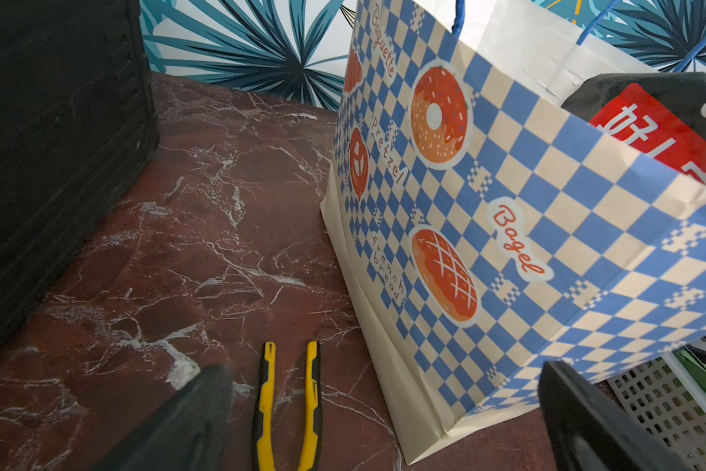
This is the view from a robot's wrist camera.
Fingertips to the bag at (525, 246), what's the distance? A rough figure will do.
7 cm.

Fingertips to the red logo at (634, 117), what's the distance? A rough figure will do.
23 cm.

